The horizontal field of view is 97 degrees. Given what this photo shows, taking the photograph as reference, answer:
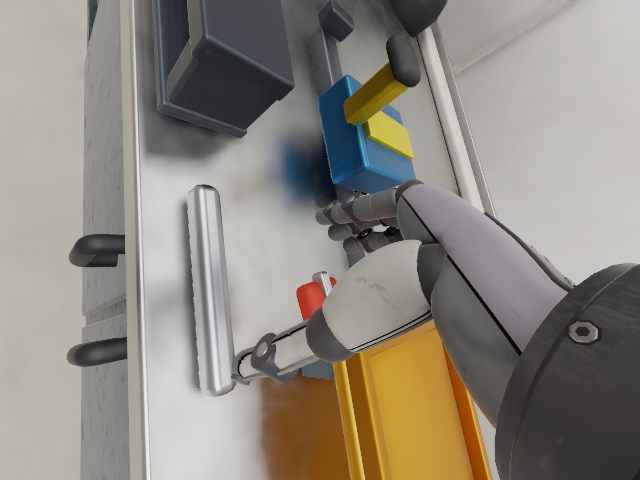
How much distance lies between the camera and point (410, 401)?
23.8 centimetres

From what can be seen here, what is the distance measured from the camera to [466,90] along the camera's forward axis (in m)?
1.46

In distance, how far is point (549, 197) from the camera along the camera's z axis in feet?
3.97

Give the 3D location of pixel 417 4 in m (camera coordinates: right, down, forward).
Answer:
(0.239, -0.578, 0.701)

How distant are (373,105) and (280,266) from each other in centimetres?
15.9

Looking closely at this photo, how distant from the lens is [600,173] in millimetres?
1107

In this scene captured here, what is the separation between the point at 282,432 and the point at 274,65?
26.4 centimetres

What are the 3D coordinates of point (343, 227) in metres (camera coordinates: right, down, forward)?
(0.015, -0.008, 0.184)

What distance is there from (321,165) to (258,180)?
100mm

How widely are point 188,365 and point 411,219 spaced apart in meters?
0.17

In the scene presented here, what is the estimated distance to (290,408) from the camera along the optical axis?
22.4 cm

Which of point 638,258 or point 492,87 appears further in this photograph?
point 492,87

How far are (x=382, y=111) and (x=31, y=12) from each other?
1.33 meters

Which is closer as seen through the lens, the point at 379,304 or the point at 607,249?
the point at 379,304

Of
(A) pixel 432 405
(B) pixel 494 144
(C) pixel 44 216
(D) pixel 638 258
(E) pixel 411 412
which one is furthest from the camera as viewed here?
(B) pixel 494 144

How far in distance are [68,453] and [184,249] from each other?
0.96 metres

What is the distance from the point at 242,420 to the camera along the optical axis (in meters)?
0.20

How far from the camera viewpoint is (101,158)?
0.63 metres

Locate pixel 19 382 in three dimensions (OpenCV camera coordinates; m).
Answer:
(-0.754, 0.358, 0.718)

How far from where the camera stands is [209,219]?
192mm

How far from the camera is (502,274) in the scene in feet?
0.20

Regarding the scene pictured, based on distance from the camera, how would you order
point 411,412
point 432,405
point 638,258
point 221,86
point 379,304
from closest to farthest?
point 379,304 < point 221,86 < point 411,412 < point 432,405 < point 638,258

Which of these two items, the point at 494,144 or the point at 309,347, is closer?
the point at 309,347
